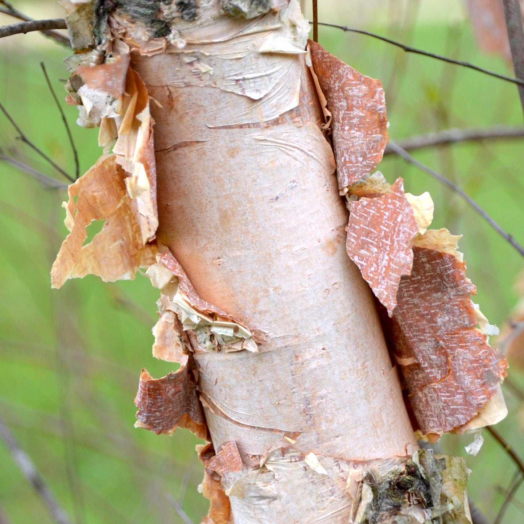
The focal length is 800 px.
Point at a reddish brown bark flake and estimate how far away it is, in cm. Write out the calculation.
Pixel: (441, 344)
Edge pixels: (426, 248), (456, 426)
Span in the image = √((456 - 426)² + (426 - 248)²) = 181 px
Physical span ≈ 6.5 cm
Distance from the camera = focal length × physical span / span in the image = 800 × 6.5 / 181 = 28.7 cm
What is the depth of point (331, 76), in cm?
27.9
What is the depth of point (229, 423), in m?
0.285
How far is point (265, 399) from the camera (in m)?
0.273
